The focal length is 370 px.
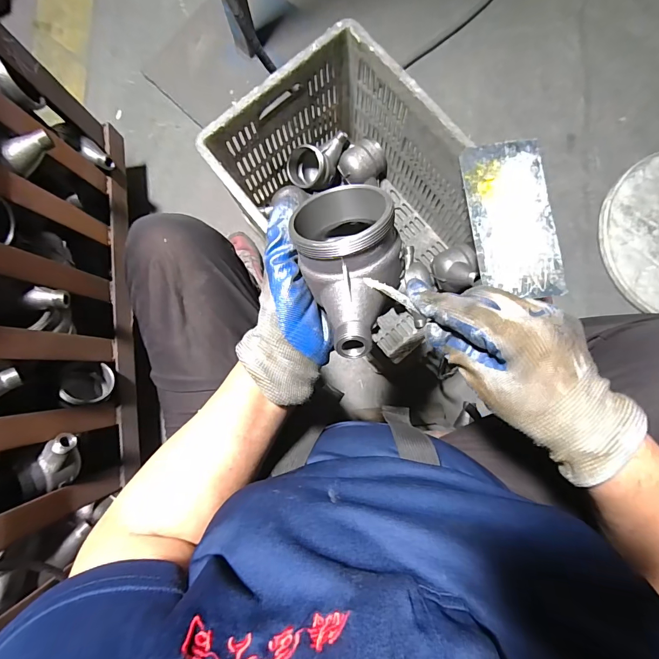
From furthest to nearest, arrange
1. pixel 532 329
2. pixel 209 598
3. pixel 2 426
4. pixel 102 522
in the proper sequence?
pixel 2 426 > pixel 102 522 > pixel 532 329 > pixel 209 598

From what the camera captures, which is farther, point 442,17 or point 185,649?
point 442,17

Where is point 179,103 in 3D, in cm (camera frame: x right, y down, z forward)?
(-33.0, -50.0, 83.9)

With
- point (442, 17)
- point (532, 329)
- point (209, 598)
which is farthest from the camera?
point (442, 17)

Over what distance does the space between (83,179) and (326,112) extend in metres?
0.444

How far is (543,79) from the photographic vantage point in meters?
0.833

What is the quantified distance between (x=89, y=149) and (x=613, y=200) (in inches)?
40.14

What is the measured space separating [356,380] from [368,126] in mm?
509

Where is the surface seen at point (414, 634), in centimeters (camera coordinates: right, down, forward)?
(3.7, 13.1, 15.4)

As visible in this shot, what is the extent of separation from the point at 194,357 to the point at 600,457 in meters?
0.332

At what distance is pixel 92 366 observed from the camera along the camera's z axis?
0.659m

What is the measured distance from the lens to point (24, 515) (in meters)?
0.455

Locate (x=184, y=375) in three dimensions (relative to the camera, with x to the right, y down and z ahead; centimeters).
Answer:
(-14.3, 4.6, 36.9)

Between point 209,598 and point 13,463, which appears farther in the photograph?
point 13,463

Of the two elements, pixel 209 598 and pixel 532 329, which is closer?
pixel 209 598

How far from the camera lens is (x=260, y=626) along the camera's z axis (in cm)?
15.9

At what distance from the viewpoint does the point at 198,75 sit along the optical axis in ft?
2.764

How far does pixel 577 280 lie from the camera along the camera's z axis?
0.807m

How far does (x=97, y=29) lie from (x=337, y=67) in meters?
0.644

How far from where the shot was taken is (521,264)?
20.71 inches

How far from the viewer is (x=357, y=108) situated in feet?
2.374

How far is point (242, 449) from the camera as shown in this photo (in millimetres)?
287

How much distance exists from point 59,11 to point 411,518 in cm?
125.8
